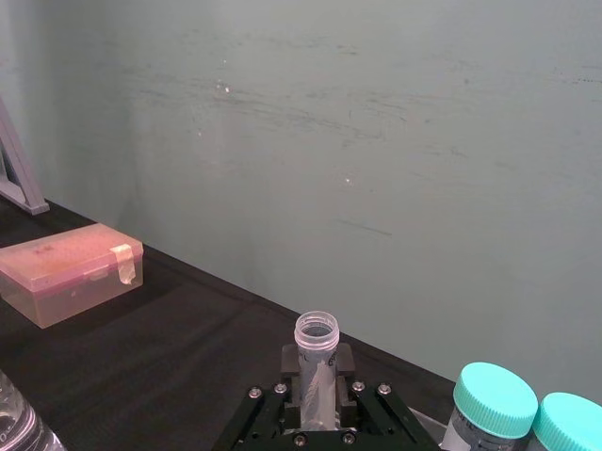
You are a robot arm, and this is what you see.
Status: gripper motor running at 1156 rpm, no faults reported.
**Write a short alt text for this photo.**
A black gripper holds an open clear tube above a dark-covered table, with a pink-lidded box and teal-capped containers nearby.

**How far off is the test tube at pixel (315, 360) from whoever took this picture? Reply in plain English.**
Estimated at 146 millimeters.

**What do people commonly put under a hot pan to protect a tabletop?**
A trivet

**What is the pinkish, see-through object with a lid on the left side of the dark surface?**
It is a plastic storage box with a pink lid.

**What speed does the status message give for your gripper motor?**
My gripper motor is running at 1156 rpm.

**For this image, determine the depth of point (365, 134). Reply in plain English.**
Its depth is about 682 millimeters.

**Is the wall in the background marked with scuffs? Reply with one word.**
Yes

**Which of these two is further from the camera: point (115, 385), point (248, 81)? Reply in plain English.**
Farther: point (248, 81)

